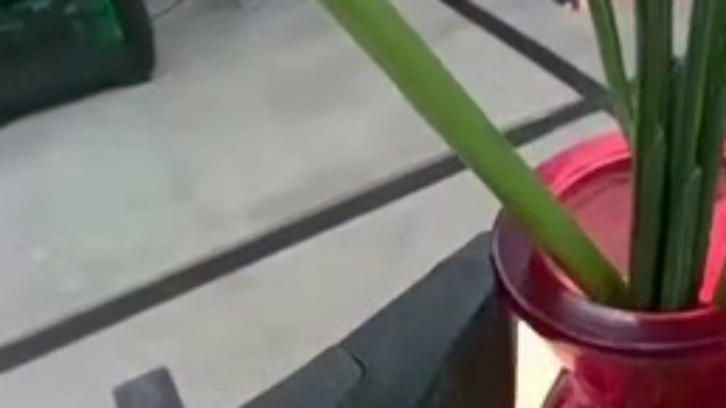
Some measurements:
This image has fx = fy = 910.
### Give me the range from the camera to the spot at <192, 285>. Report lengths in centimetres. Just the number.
194.9

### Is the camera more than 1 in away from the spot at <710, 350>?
yes

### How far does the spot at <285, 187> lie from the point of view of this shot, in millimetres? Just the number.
2175

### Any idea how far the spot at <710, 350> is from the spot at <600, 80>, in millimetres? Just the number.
2222

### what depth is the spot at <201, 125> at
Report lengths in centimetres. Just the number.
247.0

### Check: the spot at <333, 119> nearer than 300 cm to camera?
yes

